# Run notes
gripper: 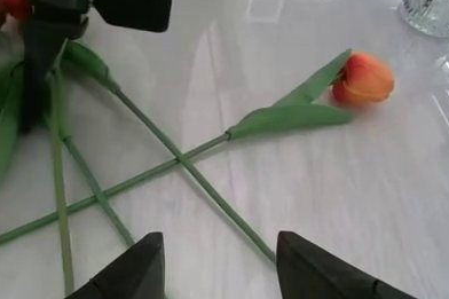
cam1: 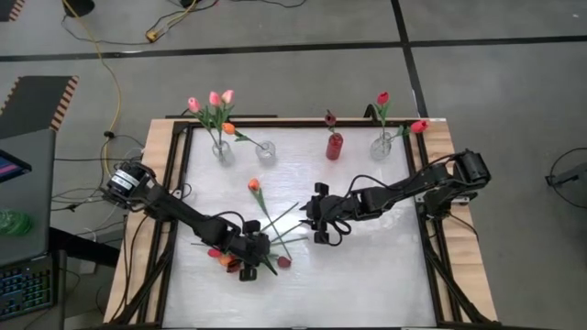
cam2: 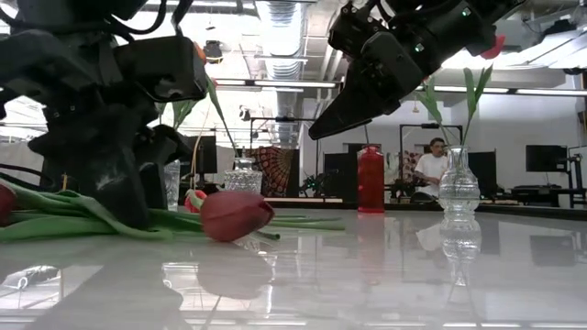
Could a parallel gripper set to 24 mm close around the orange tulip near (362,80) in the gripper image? No
